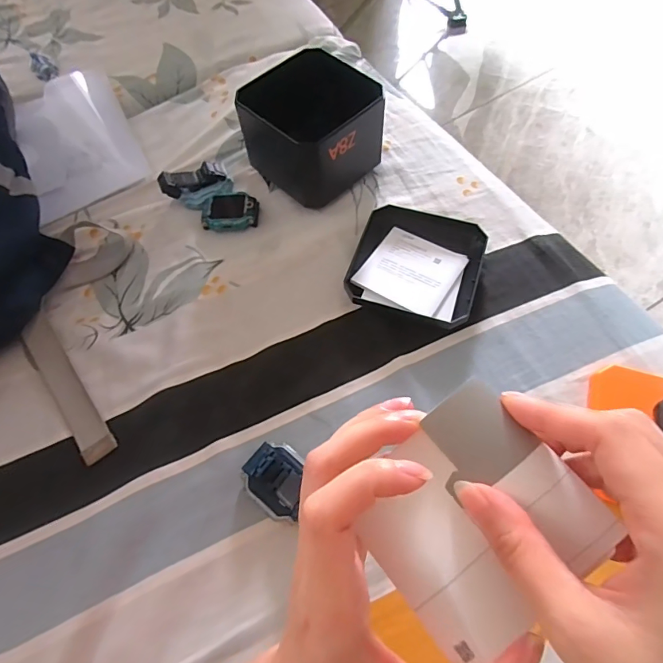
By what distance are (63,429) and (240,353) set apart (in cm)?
15.0

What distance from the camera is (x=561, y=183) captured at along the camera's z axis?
0.965 metres

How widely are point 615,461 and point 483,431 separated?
4.7 centimetres

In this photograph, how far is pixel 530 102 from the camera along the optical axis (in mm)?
1048

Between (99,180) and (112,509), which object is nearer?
(112,509)

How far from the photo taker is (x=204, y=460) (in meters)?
0.337

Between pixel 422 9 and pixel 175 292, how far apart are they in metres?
1.715

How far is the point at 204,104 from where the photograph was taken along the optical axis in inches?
21.23

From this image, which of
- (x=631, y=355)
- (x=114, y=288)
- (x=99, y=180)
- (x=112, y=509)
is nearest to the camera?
(x=112, y=509)

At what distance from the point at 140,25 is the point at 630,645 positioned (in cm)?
79.1

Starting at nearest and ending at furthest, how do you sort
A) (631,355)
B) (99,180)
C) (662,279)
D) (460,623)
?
1. (460,623)
2. (631,355)
3. (99,180)
4. (662,279)

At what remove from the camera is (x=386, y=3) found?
127.0 centimetres

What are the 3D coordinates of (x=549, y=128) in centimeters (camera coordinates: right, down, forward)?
(51.0, -47.5, 105.6)

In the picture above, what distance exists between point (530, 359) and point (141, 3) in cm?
72.2

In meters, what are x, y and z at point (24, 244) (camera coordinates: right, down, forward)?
(-0.261, -0.075, 0.384)

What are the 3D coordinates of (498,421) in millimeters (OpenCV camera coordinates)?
(68, 37, 183)

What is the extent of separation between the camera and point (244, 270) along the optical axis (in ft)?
1.374

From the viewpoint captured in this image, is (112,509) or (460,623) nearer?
(460,623)

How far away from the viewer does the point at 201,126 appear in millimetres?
512

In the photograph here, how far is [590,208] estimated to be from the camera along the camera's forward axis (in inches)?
36.42

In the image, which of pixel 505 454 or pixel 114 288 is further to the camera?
pixel 114 288

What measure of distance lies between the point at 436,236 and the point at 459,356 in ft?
0.396

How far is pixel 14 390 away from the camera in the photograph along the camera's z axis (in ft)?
1.214
